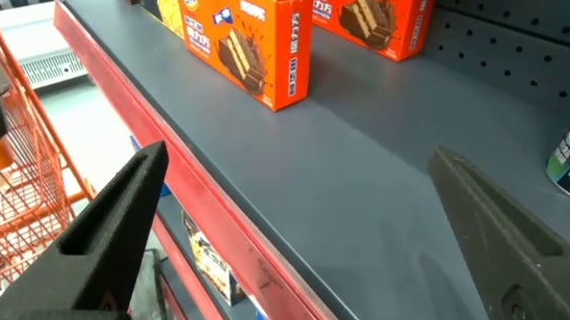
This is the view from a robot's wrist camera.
Q: Compute the depth of the point at (166, 47) in camera coordinates. Measure in mm.
A: 429 mm.
Q: In the actual world, the point at (147, 83) is how far from the point at (166, 47) (mm)?
A: 85 mm.
Q: How far is the point at (147, 83) from where the picture was taken (mm)?
A: 368 mm.
Q: Along the viewing direction, how far away is the point at (305, 291) (mm)?
A: 206 mm.
